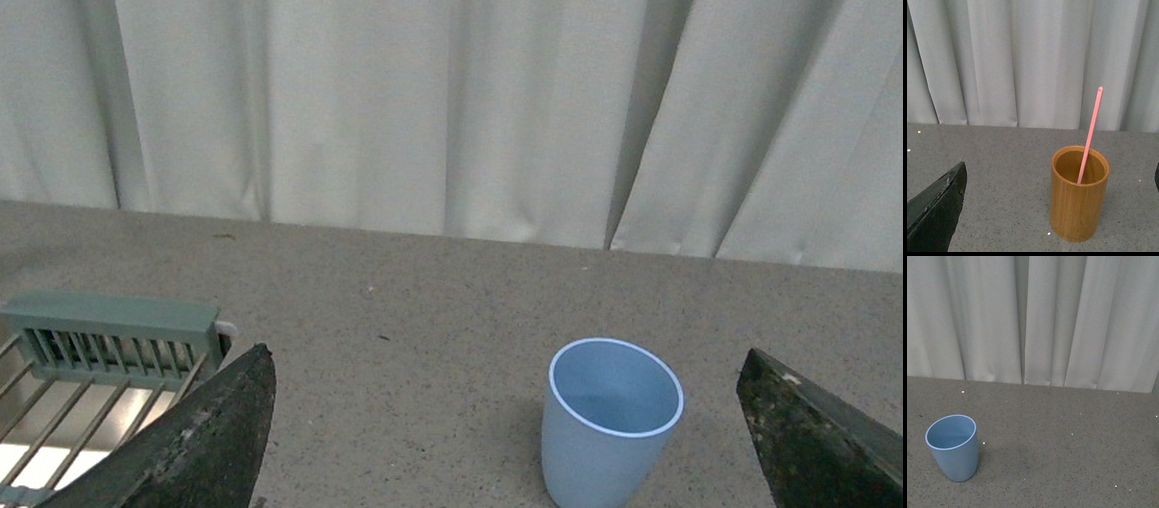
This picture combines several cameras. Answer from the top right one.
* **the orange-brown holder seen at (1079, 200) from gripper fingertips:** 23 centimetres
